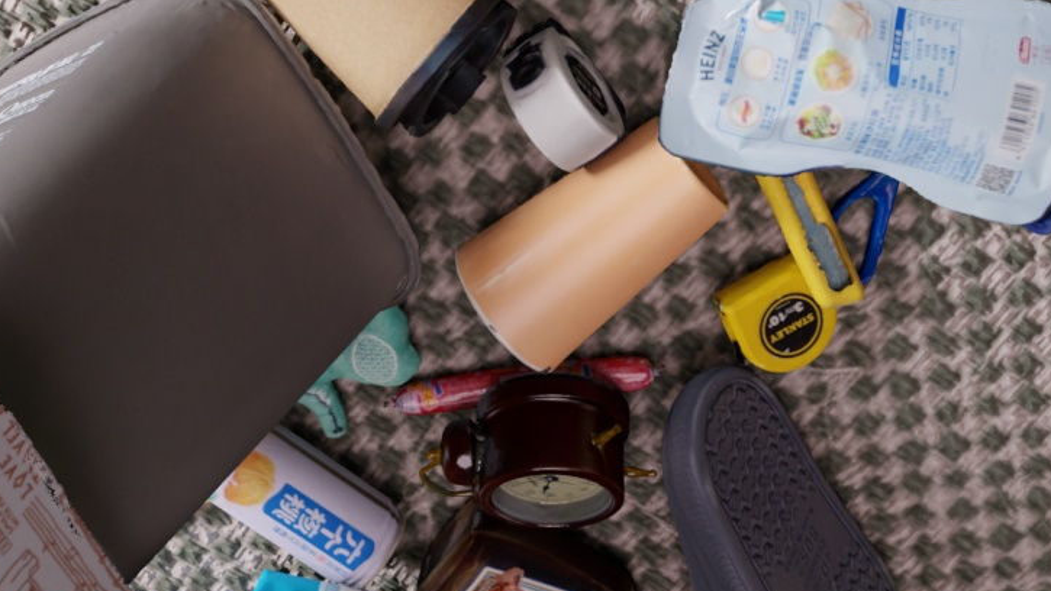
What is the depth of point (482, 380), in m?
0.708
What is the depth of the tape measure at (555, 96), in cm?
63.4
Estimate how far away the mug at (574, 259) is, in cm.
65.7
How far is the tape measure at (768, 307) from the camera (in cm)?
68.9
